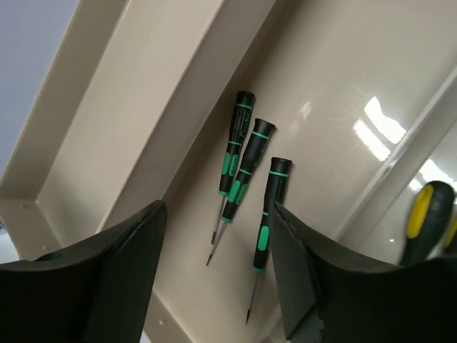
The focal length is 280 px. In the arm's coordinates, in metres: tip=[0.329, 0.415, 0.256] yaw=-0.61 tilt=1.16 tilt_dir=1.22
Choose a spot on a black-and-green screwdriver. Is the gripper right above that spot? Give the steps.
Black-and-green screwdriver: pixel (262, 131)
Going straight down, the gripper lands at: (280, 216)
Gap right in the image ≈ -0.009 m
Gap up in the image ≈ 0.071 m
Image right, in the arm's axes = (cos(yaw), sin(yaw)) = (cos(-0.61), sin(-0.61)) = (0.820, -0.573)
Image up, in the arm's axes = (-sin(yaw), cos(yaw)) = (0.573, 0.820)
Move = gap right × image right + gap up × image up = -0.009 × (0.820, -0.573) + 0.071 × (0.573, 0.820) = (0.033, 0.063) m
New position = tip + move = (0.329, 0.415) + (0.033, 0.063) = (0.362, 0.478) m
Distance to move = √(0.033² + 0.063²) = 0.071 m
Lined up (within 0.02 m)? 0.071 ≥ 0.02, so no
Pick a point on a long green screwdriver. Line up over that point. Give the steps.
Long green screwdriver: pixel (241, 114)
Going straight down, the gripper lands at: (280, 216)
Gap right in the image ≈ -0.027 m
Gap up in the image ≈ 0.090 m
Image right, in the arm's axes = (cos(yaw), sin(yaw)) = (cos(-0.61), sin(-0.61)) = (0.820, -0.573)
Image up, in the arm's axes = (-sin(yaw), cos(yaw)) = (0.573, 0.820)
Move = gap right × image right + gap up × image up = -0.027 × (0.820, -0.573) + 0.090 × (0.573, 0.820) = (0.029, 0.089) m
New position = tip + move = (0.329, 0.415) + (0.029, 0.089) = (0.358, 0.504) m
Distance to move = √(0.029² + 0.089²) = 0.094 m
Lined up before the move (within 0.02 m)? 0.094 ≥ 0.02, so no
